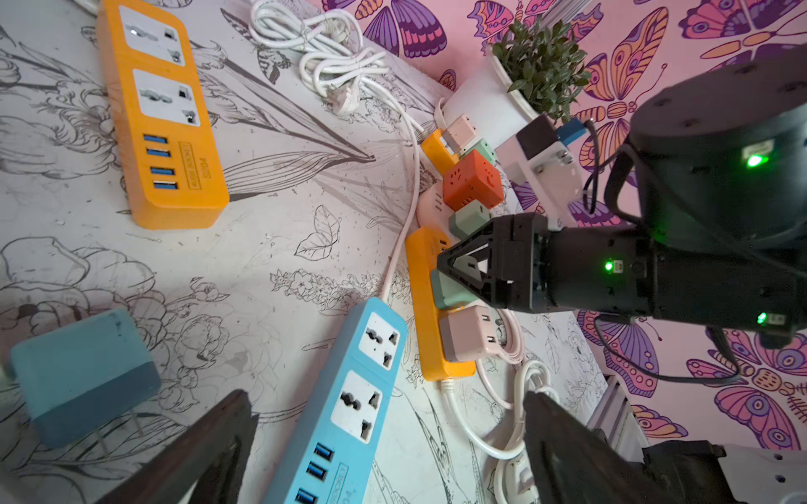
<question>I need the approach-axis distance from the fingertips to the pink plug @ (467,334). Answer in mm. Tell me briefly.</question>
<answer>Still 134 millimetres.</answer>
<question>Which way is the pink plug @ (467,334), left or right of the gripper jaws? Tell me briefly.</question>
<answer>Should be right.</answer>
<question>What forward distance along the approach axis separates the fingertips from the loose blue adapter @ (83,375), in mm? Tell me briefly.</question>
<answer>Roughly 25 millimetres.</answer>
